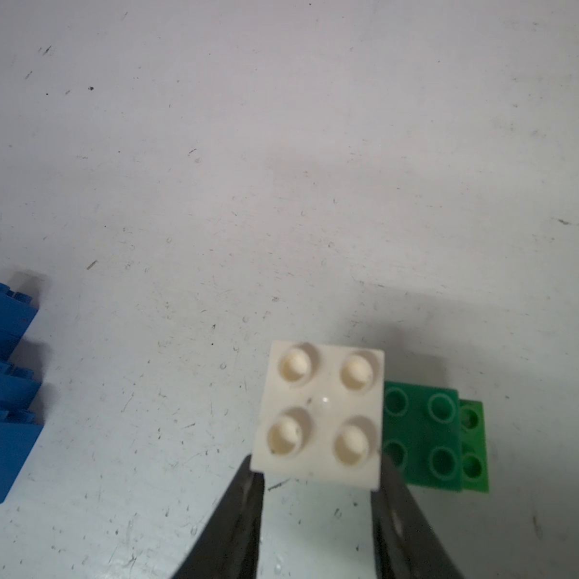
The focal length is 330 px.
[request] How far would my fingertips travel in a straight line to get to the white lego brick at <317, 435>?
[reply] It's 0.019 m.
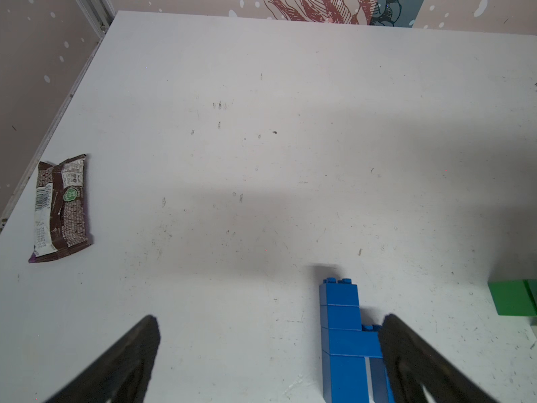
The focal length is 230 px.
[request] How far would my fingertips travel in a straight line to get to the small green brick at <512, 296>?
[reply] It's 0.288 m.
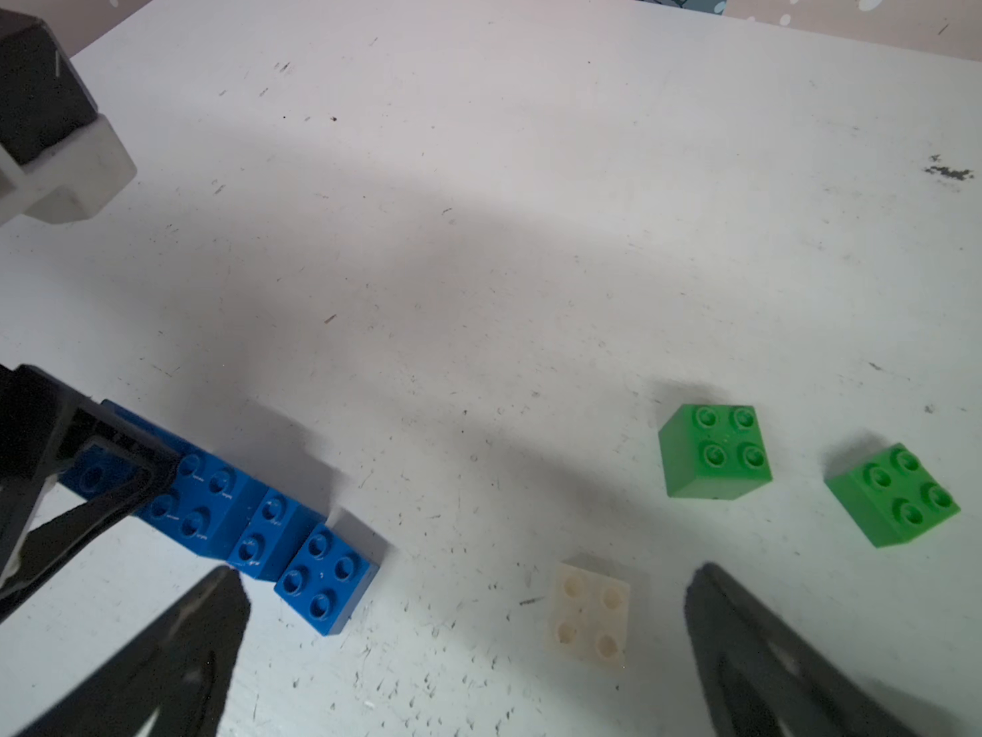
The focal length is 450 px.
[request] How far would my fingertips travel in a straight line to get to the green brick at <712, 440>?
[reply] It's 0.150 m.
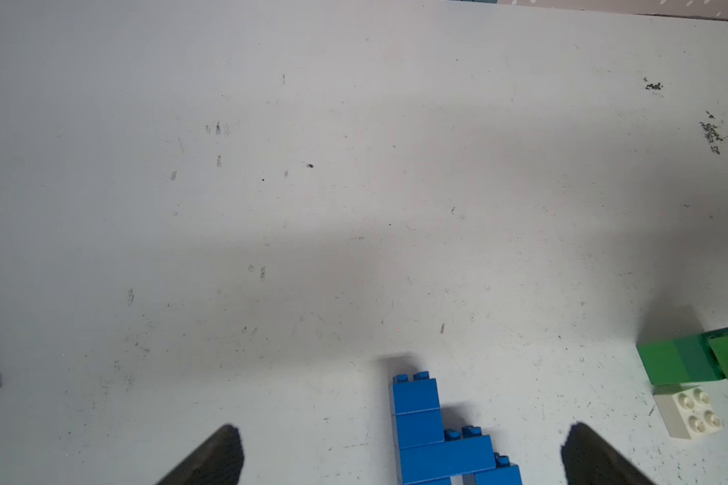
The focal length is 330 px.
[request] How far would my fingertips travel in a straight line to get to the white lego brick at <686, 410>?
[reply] It's 0.293 m.
